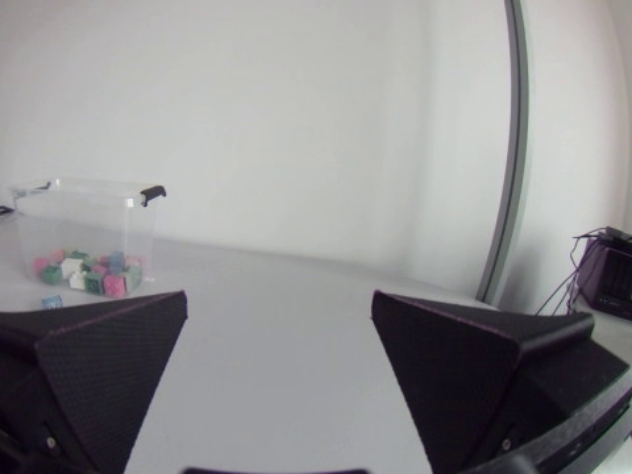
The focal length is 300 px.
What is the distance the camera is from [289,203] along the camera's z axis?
31.14 inches

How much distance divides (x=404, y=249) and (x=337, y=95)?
18.73 inches

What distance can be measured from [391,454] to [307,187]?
66.0 centimetres

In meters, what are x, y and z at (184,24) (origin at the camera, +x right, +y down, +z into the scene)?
(-0.353, -0.599, 0.625)

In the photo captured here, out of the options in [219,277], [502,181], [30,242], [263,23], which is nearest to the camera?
[30,242]

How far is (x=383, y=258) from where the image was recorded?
33.93 inches

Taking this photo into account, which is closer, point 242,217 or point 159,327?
point 159,327

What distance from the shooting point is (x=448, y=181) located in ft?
2.71

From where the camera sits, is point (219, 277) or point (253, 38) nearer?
point (219, 277)

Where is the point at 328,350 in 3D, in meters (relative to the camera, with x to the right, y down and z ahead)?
(0.021, 0.164, 0.410)

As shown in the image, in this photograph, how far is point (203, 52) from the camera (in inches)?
25.88

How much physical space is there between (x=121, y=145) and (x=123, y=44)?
0.32 meters

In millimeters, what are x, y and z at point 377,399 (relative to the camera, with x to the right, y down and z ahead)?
(78, 196, 319)

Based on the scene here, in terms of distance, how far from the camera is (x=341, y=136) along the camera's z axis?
2.500ft

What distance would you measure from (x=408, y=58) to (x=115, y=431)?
0.93 meters

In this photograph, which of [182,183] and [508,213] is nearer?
[508,213]

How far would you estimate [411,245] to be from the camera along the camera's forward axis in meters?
0.86

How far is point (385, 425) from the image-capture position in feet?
0.91

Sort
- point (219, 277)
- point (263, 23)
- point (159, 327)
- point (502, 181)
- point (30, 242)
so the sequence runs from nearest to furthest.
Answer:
point (159, 327) → point (30, 242) → point (219, 277) → point (263, 23) → point (502, 181)

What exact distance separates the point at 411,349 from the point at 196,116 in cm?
79.3

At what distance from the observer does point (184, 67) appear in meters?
0.66

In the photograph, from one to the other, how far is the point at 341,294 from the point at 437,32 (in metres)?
0.81

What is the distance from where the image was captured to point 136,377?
0.204 ft
